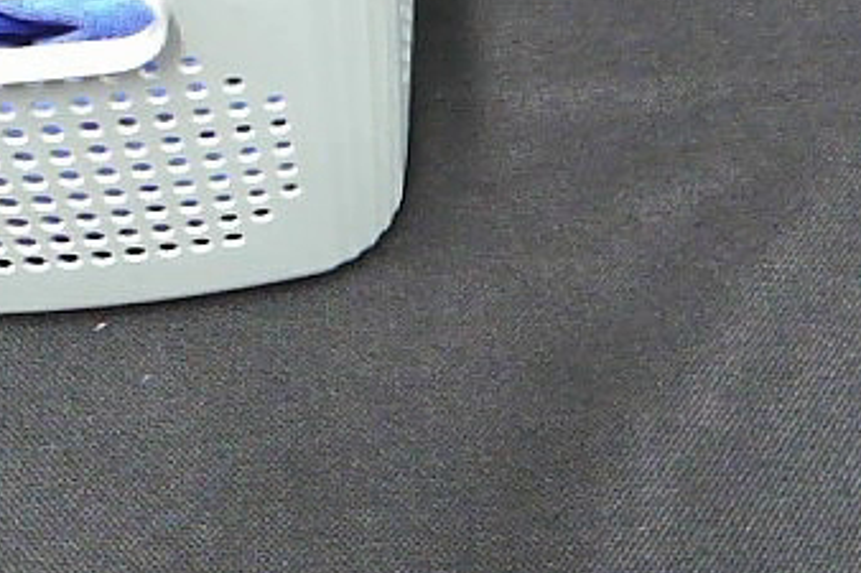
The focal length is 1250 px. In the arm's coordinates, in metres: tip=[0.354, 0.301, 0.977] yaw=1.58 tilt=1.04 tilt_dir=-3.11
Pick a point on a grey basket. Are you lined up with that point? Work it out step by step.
Grey basket: pixel (146, 136)
Going straight down, the gripper lands: below the picture
Error right in the picture ≈ -0.087 m
Error up in the picture ≈ 0.179 m
Picture right, in the arm's axes = (cos(yaw), sin(yaw)) = (cos(1.58), sin(1.58)) = (-0.009, 1.000)
Picture up, in the arm's axes = (-sin(yaw), cos(yaw)) = (-1.000, -0.009)
Move = error right × picture right + error up × picture up = -0.087 × (-0.009, 1.000) + 0.179 × (-1.000, -0.009) = (-0.178, -0.089) m
Goal = tip + move = (0.354, 0.301) + (-0.178, -0.089) = (0.176, 0.212) m
Distance to move = √((-0.178)² + (-0.089)²) = 0.199 m
Lined up (within 0.02 m)? 0.199 ≥ 0.02, so no
